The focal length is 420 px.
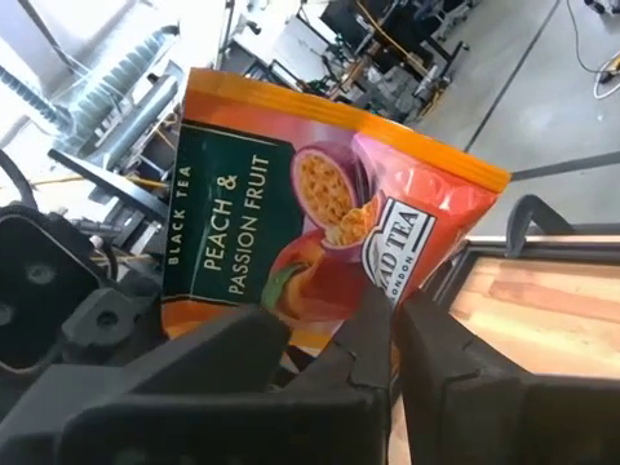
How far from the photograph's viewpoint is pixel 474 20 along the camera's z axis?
16.343 feet

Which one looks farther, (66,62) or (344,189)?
(66,62)

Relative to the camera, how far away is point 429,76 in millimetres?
4328

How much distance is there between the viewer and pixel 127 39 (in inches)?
177.12

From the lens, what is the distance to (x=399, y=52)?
449.5cm

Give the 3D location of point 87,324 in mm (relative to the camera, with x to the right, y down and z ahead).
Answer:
(-80, 33, 158)

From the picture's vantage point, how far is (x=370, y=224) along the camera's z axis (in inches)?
4.01

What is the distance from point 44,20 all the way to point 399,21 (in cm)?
333.7

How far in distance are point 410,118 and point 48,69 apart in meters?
3.534

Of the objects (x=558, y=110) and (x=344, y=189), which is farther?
(x=558, y=110)

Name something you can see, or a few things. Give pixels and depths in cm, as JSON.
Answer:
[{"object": "orange tea sachet", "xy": [313, 194], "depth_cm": 10.6}]

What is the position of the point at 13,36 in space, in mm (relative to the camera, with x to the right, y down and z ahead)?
(-2296, -1526, 3465)

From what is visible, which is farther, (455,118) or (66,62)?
(66,62)

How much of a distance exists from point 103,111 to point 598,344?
4.903 metres

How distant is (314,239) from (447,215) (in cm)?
3.6

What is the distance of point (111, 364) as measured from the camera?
6.04 inches

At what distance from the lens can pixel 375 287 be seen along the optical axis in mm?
102

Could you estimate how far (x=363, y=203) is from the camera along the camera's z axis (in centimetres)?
10.2
